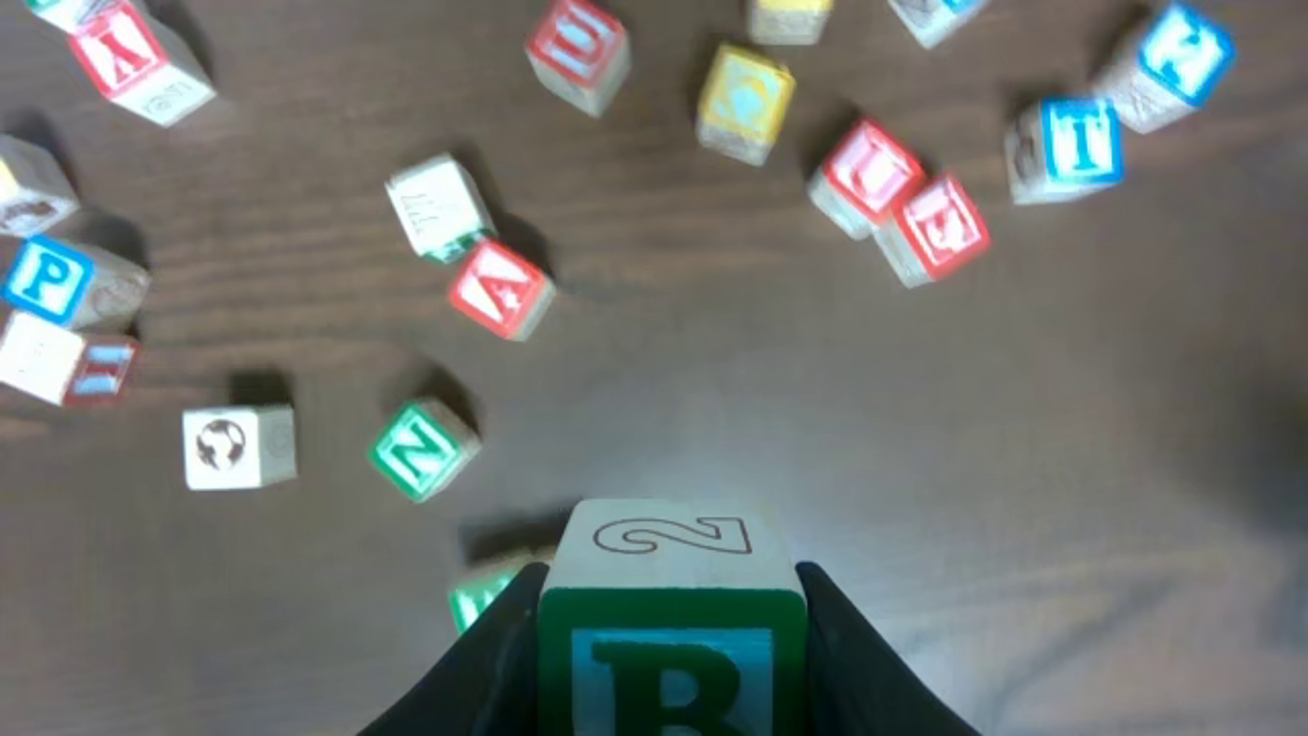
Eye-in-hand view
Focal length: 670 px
Query: Give me the width of the yellow block @ (751, 82), please.
Result: About 1.3 in.
Query: Tell me the distance from the camera to the yellow block @ (751, 82).
Result: About 10.4 in.
